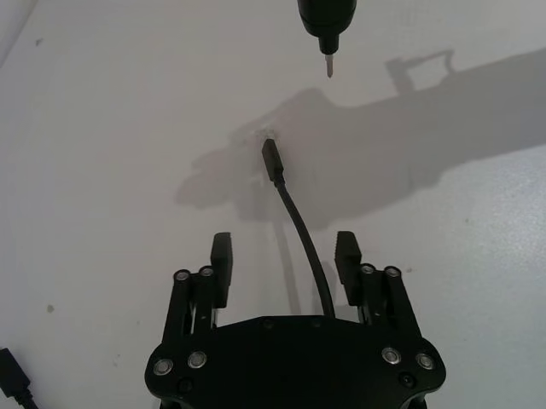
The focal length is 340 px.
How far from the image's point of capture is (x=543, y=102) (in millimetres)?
211

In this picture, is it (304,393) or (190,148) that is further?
(190,148)

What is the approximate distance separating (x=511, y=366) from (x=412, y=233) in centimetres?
7.2

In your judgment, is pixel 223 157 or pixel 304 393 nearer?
pixel 304 393

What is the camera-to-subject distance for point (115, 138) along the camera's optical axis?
0.770ft

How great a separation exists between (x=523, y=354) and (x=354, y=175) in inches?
4.60

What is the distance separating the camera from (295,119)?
223 millimetres

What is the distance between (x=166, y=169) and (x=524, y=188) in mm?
210

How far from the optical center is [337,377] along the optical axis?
0.10 metres

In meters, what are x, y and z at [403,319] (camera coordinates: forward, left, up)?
(0.127, -0.050, -0.044)

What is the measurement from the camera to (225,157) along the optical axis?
216mm

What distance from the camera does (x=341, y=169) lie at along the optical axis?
0.20 m

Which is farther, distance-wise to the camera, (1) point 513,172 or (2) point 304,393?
(1) point 513,172

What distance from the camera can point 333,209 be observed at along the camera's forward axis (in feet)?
0.62

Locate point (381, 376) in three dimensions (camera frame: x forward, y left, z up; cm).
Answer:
(10.0, -3.3, -5.1)

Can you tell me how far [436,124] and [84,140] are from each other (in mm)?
241

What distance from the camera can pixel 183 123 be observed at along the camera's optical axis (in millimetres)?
232
